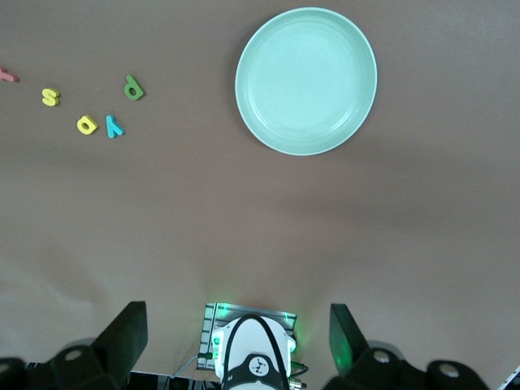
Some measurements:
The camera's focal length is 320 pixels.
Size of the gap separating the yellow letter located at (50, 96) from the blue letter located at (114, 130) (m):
0.07
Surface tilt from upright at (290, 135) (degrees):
75
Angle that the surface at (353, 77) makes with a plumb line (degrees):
78
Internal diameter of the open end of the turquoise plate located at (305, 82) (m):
0.19
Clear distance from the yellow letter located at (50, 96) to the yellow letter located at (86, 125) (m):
0.04
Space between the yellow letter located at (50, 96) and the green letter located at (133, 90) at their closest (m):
0.10
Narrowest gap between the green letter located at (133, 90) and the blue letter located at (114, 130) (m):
0.04
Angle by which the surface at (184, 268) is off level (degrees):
0
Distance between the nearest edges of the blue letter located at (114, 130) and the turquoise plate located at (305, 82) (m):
0.18
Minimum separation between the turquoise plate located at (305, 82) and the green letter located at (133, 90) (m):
0.14
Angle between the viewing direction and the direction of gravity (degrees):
27
